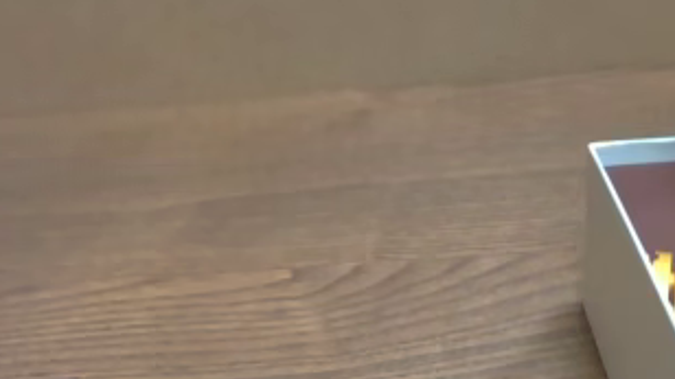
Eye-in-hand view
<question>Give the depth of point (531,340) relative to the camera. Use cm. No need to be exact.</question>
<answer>It's about 33 cm away.</answer>
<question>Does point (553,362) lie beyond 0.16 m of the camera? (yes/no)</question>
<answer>Yes.</answer>
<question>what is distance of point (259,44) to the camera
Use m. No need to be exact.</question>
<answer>0.60 m, roughly.</answer>
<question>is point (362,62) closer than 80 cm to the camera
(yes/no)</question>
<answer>Yes.</answer>
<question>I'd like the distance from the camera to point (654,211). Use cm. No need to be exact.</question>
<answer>Close to 32 cm.</answer>
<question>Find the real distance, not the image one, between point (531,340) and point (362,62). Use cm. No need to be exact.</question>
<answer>Best guess: 33 cm.</answer>
